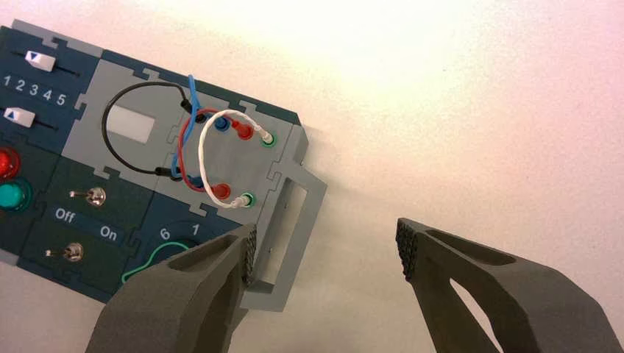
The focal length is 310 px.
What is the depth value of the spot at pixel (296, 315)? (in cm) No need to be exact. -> The camera is 34 cm from the spot at pixel (296, 315).
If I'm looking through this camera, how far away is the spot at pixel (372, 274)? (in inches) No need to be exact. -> Depth: 14 in.
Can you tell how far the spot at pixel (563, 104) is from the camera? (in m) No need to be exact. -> It's roughly 0.35 m from the lens.
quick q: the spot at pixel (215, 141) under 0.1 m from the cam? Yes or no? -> No
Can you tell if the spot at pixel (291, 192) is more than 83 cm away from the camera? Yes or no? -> No
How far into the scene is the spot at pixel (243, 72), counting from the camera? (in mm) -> It's 378 mm away.
